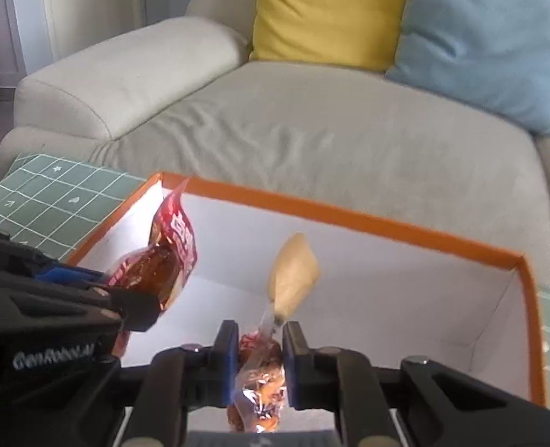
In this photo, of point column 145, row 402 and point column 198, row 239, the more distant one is point column 198, row 239.
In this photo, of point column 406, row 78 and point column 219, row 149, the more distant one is point column 406, row 78.
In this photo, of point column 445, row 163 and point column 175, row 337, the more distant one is point column 445, row 163.
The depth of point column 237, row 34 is 40.6 inches.
